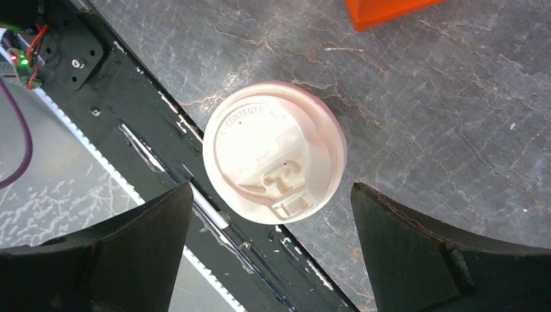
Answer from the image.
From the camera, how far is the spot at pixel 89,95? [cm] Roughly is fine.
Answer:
approx. 32 cm
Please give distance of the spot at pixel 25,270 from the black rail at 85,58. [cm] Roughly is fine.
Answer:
approx. 32 cm
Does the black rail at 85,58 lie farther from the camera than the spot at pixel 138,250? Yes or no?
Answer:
yes
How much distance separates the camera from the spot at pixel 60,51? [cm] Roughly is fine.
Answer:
approx. 30 cm
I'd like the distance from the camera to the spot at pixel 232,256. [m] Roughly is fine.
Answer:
approx. 0.34 m
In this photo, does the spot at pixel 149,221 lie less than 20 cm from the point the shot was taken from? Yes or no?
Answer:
yes
